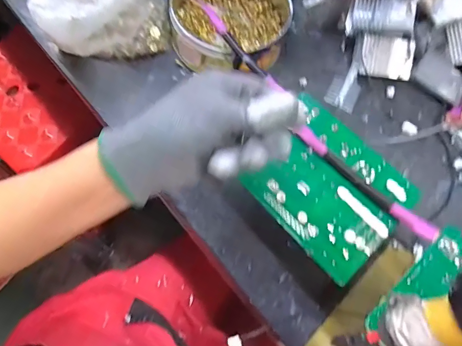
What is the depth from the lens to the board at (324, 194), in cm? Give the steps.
Edge pixels: (298, 96), (417, 200)
True size across the view ≈ 15.0 cm
Size in the image = √((417 - 298)² + (200 - 96)²) = 158 px
Focal length ≈ 370 px
Depth = focal length × true size / size in the image = 370 × 15.0 / 158 = 35.1 cm
